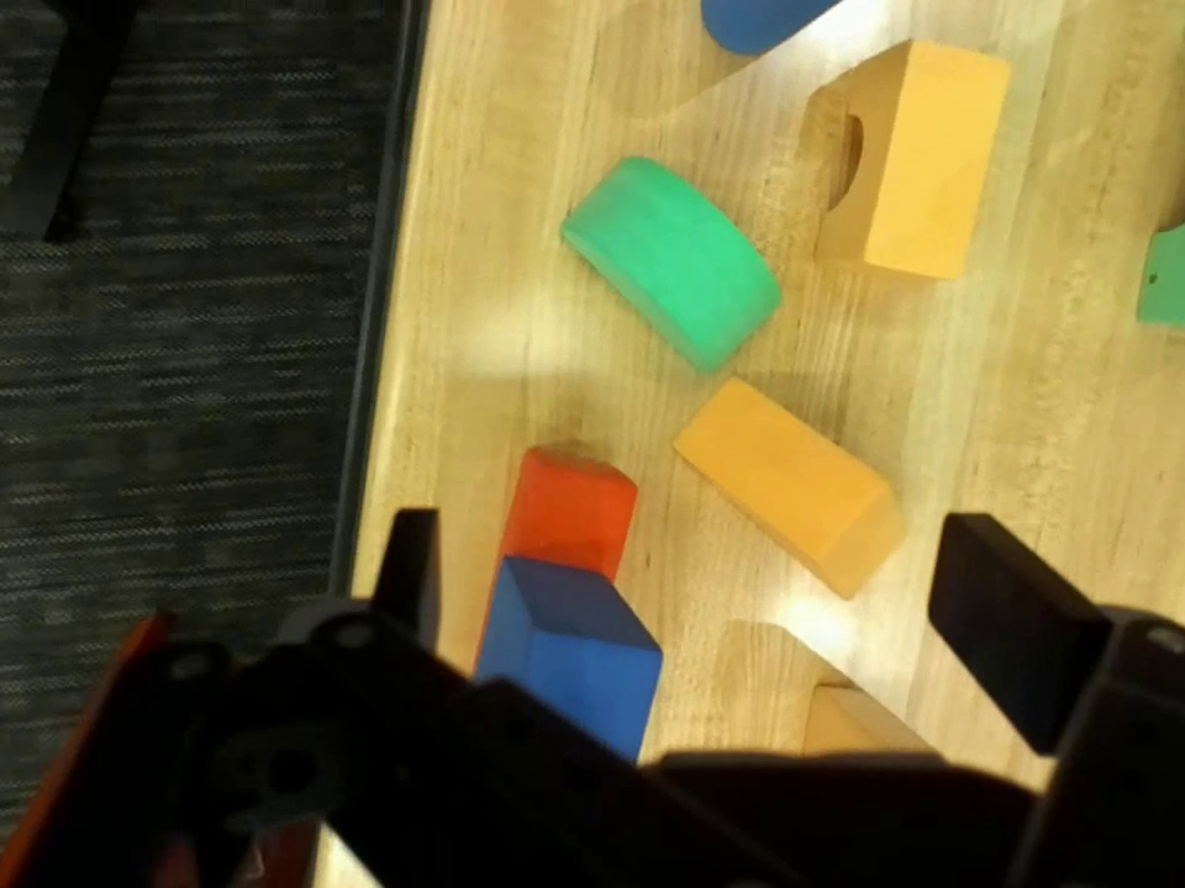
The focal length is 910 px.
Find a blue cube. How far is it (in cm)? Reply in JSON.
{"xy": [569, 643], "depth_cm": 24.1}
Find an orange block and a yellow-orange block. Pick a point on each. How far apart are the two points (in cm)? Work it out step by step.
Orange block: at (811, 495), depth ≈ 31.8 cm
Yellow-orange block: at (854, 725), depth ≈ 34.7 cm
Gap in the image plane ≈ 9.4 cm
Depth gap = 34.7 - 31.8 = 2.9 cm
Total distance = √(gap in the image plane² + depth gap²) = √(9.4² + 2.9²) = 9.8 cm
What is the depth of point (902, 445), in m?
0.366
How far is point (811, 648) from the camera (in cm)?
37.5
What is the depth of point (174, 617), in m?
1.267
